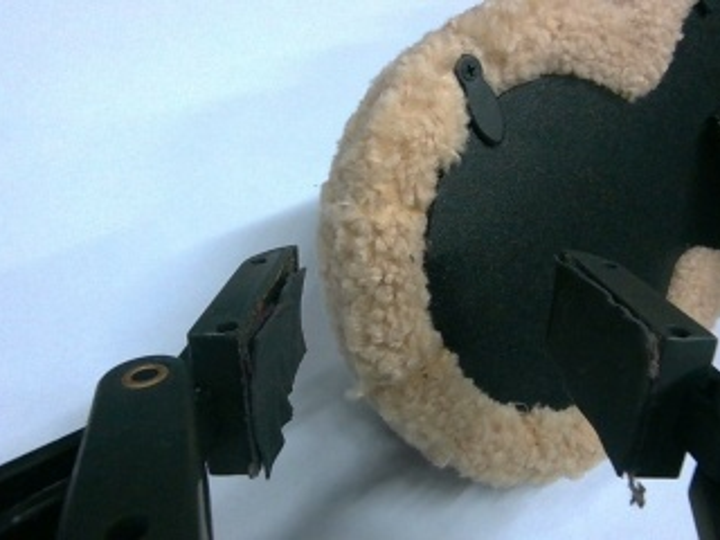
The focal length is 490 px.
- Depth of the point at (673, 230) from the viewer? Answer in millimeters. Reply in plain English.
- Somewhere near 152 mm.
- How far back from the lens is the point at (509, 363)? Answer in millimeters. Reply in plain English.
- Somewhere near 132 mm.
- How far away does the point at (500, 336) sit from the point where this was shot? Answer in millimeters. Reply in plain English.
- Its depth is about 132 mm.
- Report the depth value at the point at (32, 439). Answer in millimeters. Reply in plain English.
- It's roughly 132 mm from the lens.
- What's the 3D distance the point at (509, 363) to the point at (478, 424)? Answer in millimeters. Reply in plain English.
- My estimate is 18 mm.
